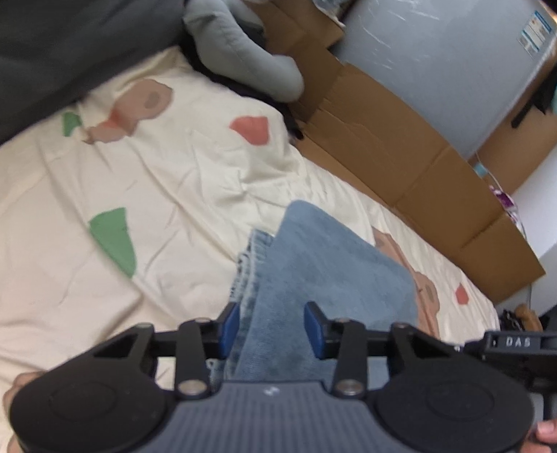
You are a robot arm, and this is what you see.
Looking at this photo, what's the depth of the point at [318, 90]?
~58.9cm
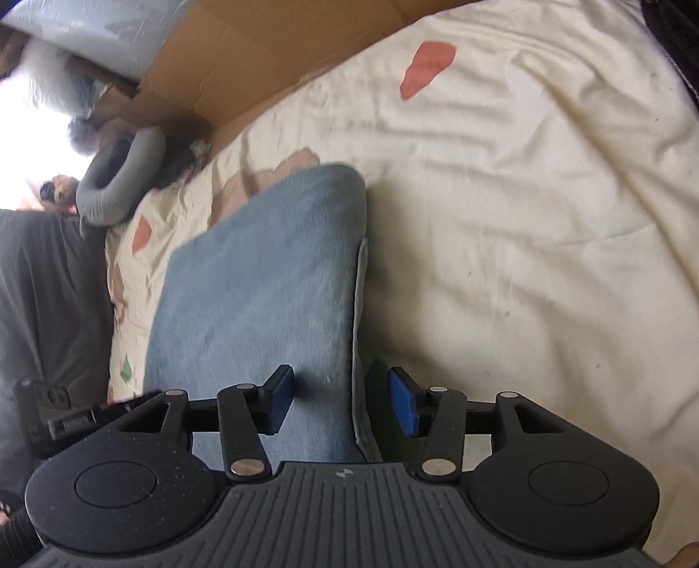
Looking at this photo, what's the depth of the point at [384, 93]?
~26.8cm
